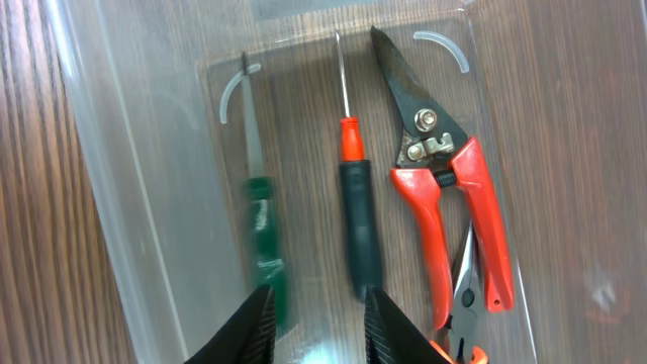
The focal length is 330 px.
**Would cropping away the left half of the photo leave the part of the container at column 149, row 52 in it?
A) yes
B) no**
B

**If the hand sits mid-frame, which side of it, right or left, has less room to spare because of the container at column 149, row 52?
A) left
B) right**
A

